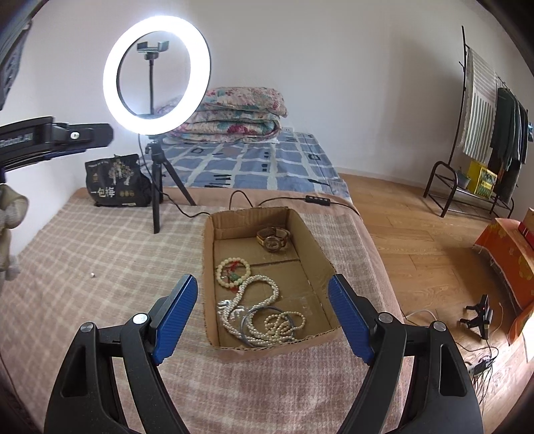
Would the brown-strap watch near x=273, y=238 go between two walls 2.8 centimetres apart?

No.

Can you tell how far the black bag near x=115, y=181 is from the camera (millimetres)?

About 463 millimetres from the camera.

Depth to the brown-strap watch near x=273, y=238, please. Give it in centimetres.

Somewhere near 36.6 centimetres.

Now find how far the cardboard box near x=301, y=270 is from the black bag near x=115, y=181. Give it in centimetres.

Estimated: 53.2 centimetres.

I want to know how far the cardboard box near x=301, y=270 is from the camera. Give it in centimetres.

Its depth is about 34.5 centimetres.

